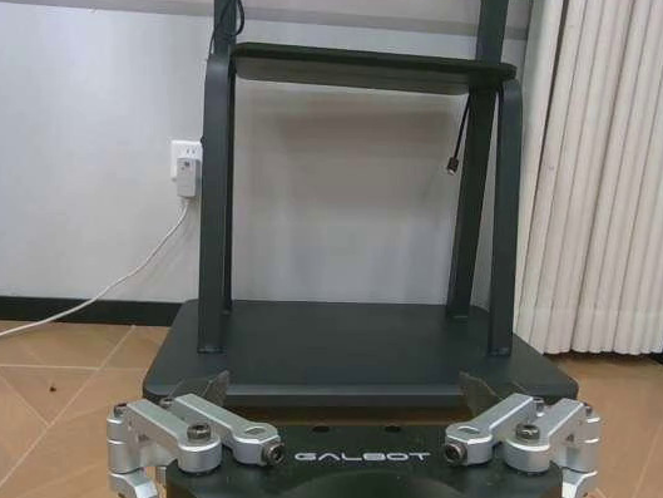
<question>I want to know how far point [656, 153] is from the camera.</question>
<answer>It's about 101.8 cm away.</answer>
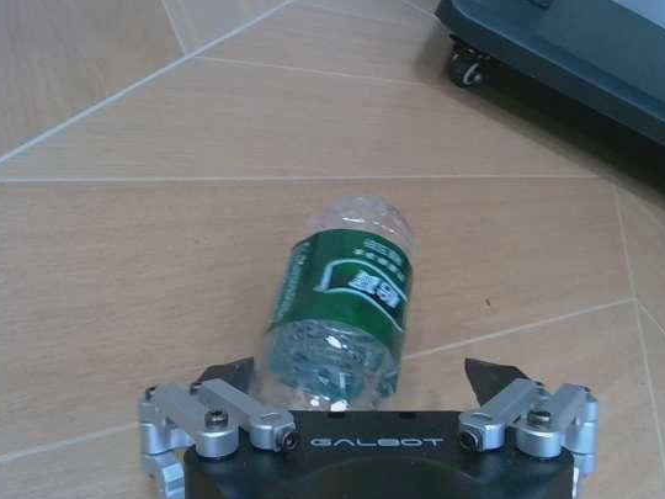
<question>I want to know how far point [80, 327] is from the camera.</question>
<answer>It's about 20.6 cm away.</answer>
